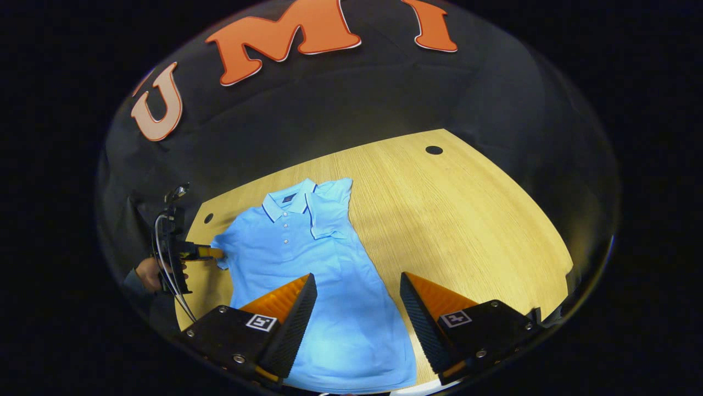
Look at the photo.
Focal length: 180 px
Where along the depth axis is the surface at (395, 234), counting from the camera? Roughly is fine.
31 cm.
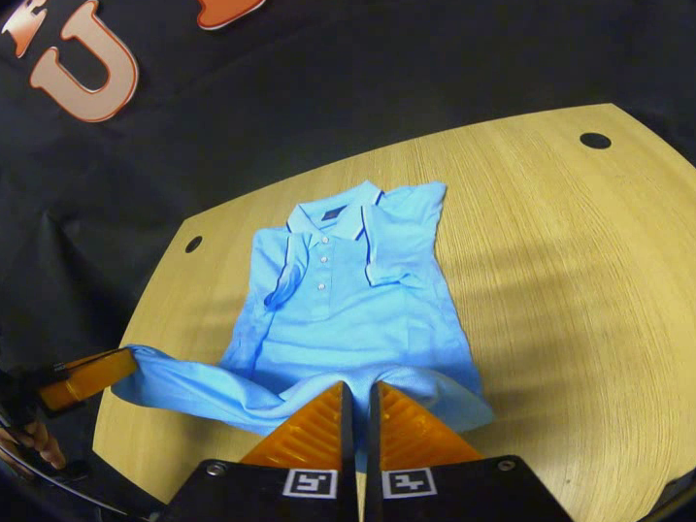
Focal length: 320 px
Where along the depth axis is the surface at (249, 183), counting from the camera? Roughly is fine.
66 cm.
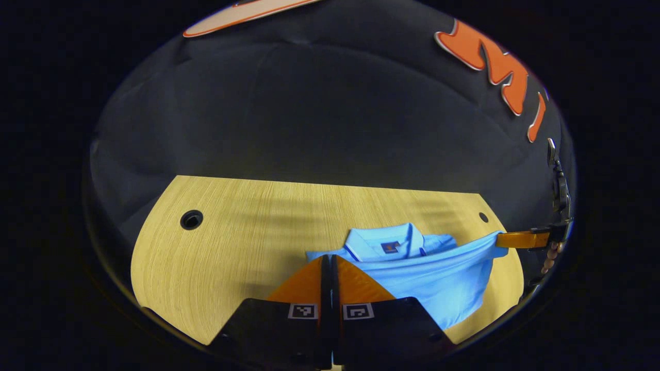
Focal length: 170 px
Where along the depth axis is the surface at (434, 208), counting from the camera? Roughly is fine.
39 cm.
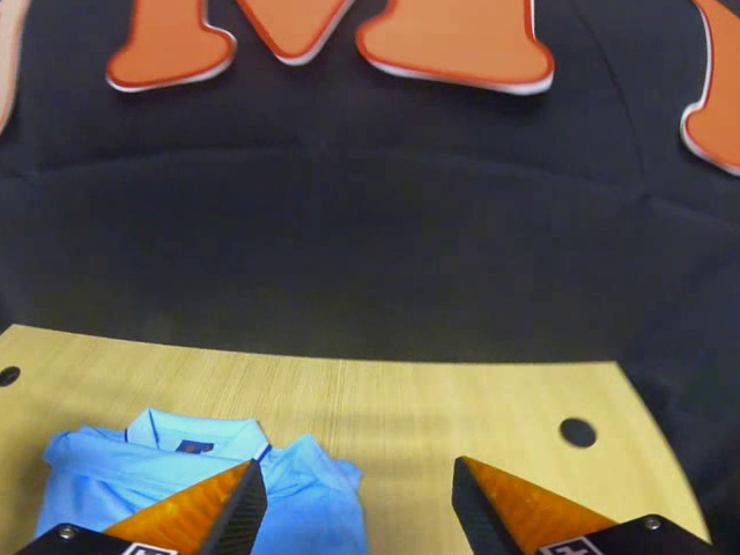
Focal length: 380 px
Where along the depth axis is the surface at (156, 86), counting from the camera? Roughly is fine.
22 cm.
